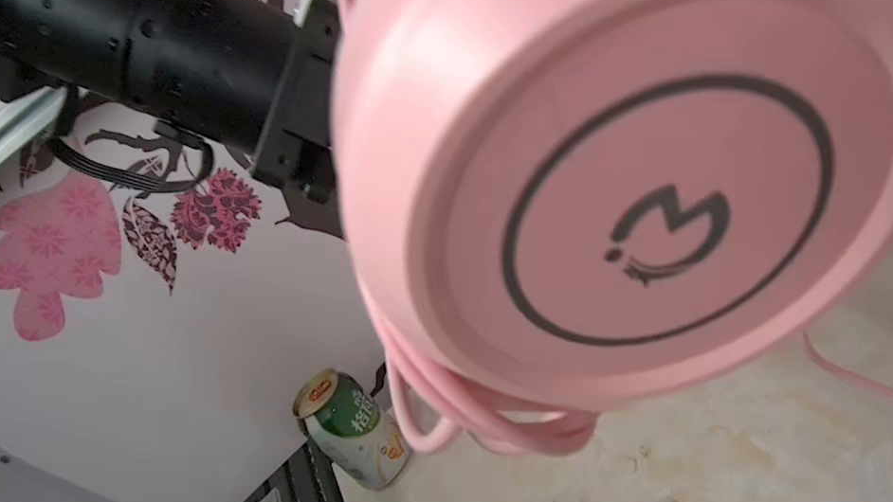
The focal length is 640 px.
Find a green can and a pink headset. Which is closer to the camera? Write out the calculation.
Green can: pixel (342, 417), depth ≈ 59.1 cm
Pink headset: pixel (646, 78), depth ≈ 8.2 cm
Compare the depths: 8.2 < 59.1
Closer to the camera: pink headset
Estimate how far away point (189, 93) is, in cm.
23.8
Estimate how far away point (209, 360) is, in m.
0.699
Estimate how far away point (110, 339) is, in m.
0.650
